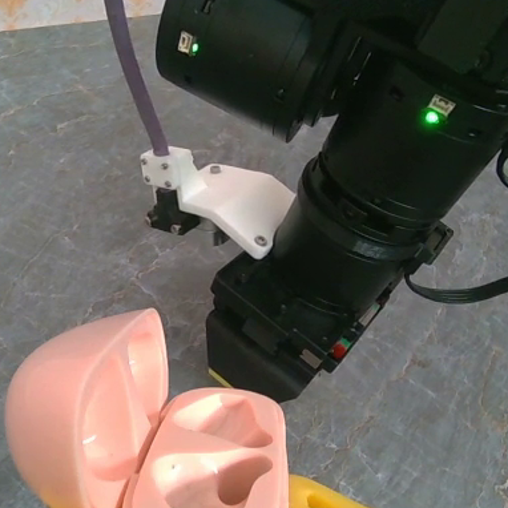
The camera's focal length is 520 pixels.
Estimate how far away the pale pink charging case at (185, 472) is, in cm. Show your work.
Actual size ≈ 3.6 cm
Edges: (20, 472), (287, 472)
Size in the image = 287 − 20 = 267 px
Depth = focal length × actual size ÷ size in the image = 520 × 3.6 ÷ 267 = 7.0 cm
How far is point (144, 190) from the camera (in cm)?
40.9
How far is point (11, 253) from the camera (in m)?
0.346
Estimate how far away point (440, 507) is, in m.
0.304
